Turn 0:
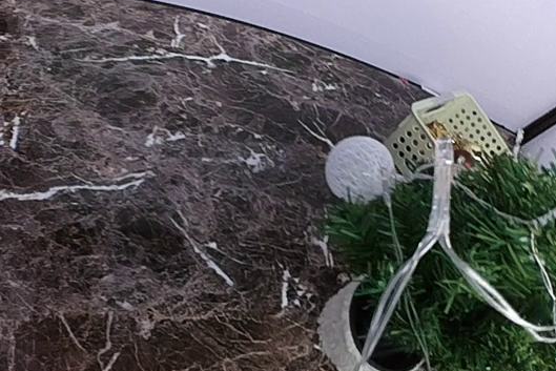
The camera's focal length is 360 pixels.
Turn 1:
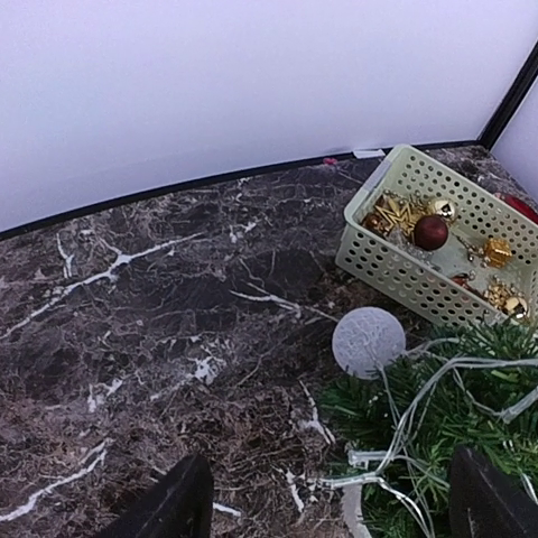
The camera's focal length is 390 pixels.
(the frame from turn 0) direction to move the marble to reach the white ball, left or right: right
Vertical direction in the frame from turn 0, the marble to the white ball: up.
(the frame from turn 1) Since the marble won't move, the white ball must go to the left in the image to meet it.
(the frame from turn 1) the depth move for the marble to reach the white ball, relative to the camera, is closer
